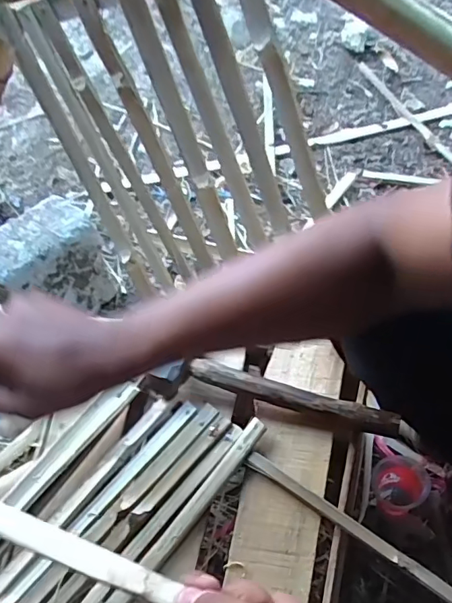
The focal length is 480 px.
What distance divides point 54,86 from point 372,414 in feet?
2.111

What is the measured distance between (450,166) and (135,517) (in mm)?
1011

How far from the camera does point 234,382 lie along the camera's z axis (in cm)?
52.8

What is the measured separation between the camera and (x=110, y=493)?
515 millimetres

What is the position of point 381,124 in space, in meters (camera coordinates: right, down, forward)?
(0.368, -0.353, 1.206)

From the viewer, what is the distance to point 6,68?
0.951 meters

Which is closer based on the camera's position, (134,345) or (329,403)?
(134,345)

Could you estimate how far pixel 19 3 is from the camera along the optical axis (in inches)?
31.51

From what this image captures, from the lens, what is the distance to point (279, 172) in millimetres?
1202

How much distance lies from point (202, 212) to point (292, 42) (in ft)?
2.289

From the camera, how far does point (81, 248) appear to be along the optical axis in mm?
962

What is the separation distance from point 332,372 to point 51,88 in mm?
576

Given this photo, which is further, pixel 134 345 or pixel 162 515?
pixel 162 515

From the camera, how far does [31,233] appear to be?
928 mm

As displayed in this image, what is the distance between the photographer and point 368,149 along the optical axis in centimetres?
118.0

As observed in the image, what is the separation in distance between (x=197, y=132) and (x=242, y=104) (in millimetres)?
74

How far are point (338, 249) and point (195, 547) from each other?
0.337 metres

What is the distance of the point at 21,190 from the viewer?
128.0 centimetres

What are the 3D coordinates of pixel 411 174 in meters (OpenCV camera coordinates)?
(0.417, -0.243, 1.126)

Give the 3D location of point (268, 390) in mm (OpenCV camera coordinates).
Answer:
(50, 103, 514)
